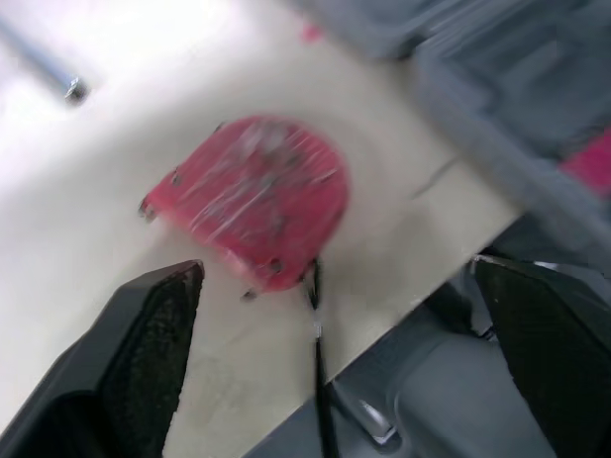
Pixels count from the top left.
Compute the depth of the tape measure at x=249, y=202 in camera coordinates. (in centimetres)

12.8 centimetres

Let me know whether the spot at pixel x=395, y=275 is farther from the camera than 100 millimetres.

Yes

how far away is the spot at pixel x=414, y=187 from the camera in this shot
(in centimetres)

15.7 centimetres

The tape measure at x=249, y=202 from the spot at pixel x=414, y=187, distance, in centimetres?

6.9 centimetres

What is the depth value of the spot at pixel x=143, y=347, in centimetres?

6.5 centimetres

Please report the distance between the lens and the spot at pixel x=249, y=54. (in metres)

0.184 metres

